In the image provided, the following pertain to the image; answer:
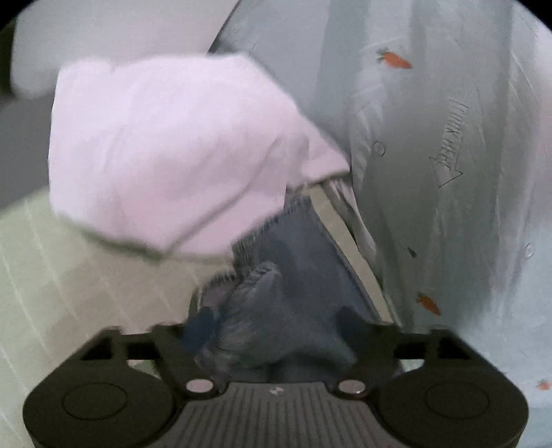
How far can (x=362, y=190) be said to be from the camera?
48.6cm

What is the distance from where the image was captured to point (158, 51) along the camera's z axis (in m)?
0.30

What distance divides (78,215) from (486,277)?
588 millimetres

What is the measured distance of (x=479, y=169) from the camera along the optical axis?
285 mm

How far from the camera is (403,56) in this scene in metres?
0.30

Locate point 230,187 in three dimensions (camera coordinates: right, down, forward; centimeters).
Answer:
(-5.3, -7.7, 30.7)

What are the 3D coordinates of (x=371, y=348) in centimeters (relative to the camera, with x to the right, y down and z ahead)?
(3.3, 3.3, 7.9)

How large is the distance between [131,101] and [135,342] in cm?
32.1

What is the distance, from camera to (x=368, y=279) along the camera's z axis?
0.52 m

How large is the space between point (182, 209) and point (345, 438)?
0.868 feet

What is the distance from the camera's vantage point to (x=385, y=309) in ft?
1.73

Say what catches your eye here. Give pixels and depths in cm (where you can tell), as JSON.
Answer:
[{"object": "folded pale pink cloth", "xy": [166, 155], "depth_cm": 26.1}, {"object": "crumpled blue-grey denim garment", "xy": [276, 303]}, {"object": "carrot shirt", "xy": [431, 138], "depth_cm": 32.8}, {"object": "light blue carrot-print buttoned shirt", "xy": [449, 172], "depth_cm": 32.7}]

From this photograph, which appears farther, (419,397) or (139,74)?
(139,74)

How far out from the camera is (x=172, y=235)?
25.6 cm

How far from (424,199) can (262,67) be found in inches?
15.45

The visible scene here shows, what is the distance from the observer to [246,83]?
1.196 feet

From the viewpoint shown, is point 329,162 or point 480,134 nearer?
point 480,134

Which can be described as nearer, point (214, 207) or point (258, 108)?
point (214, 207)
